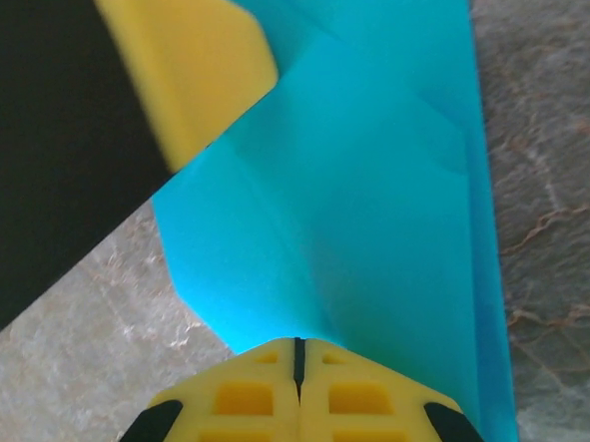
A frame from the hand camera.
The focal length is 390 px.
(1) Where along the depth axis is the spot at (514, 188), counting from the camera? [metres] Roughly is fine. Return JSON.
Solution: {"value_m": 0.07}
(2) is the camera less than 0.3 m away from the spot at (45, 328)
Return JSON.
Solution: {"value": true}
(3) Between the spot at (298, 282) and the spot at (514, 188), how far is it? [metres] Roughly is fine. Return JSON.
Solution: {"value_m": 0.06}
